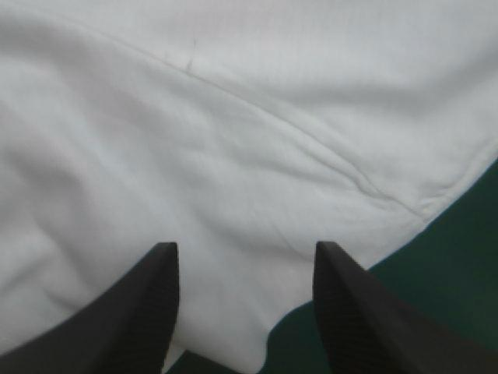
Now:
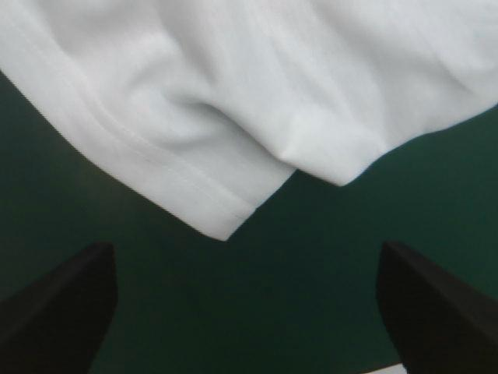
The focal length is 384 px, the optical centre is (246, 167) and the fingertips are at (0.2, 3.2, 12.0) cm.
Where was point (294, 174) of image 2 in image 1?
[184, 355]
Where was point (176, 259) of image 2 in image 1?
out of view
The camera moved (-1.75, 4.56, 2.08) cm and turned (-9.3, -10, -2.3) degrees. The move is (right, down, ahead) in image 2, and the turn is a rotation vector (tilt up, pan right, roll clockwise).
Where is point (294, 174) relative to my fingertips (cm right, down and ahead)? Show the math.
Same point in image 1: (184, 355)
Lens distortion: small
With the camera's turn undone = (184, 355) rotated by (9.3, 10, 2.3) degrees = (248, 280)
Disparity in y = 280 − 174 = 106 px
Pixels from centre = 280 − 167 = 113 px
Depth = (focal length × move down − pixels from centre × move ahead) / disparity = (384 × 4.56 − 113 × 2.08) / 106 = (1751.04 − 235.04) / 106 = 1516 / 106 = 14.3 cm
Right of the camera = (x − centre x) × depth / focal length = (294 − 246) × 14.3 / 384 = 1.8 cm
Down from the camera = (y − centre y) × depth / focal length = (174 − 167) × 14.3 / 384 = 0.3 cm
From the fingertips = (right, down, depth) − fingertips = (1.8, 0.3, 14.3) − (0.2, 3.2, 12.0) = (1.6, -2.9, 2.3) cm
Between the fingers? no
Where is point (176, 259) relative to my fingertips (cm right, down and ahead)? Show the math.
Same point in image 1: out of view, so can't triangulate
Depth by eye ≈ 17.0 cm
Right of the camera = (x − centre x) × depth / focal length = (176 − 246) × 17.0 / 384 = -3.1 cm
Down from the camera = (y − centre y) × depth / focal length = (259 − 167) × 17.0 / 384 = 4.1 cm
From the fingertips = (right, down, depth) − fingertips = (-3.1, 4.1, 17.0) − (0.2, 3.2, 12.0) = (-3.3, 0.9, 5.0) cm
Between the fingers? no
